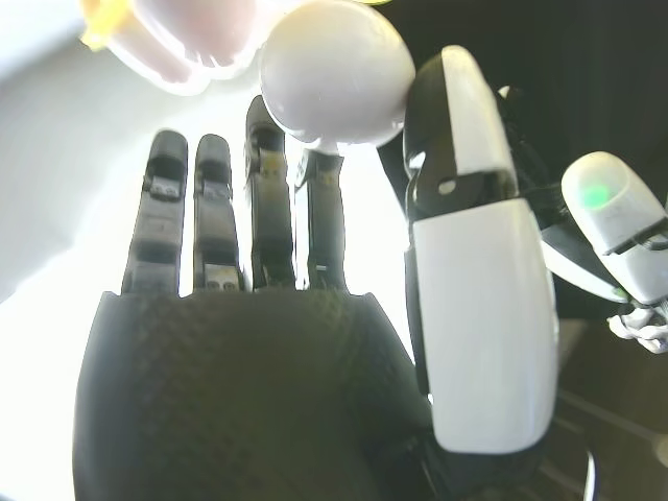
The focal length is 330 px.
depth reading for the spot at pixel (195, 106)	333mm
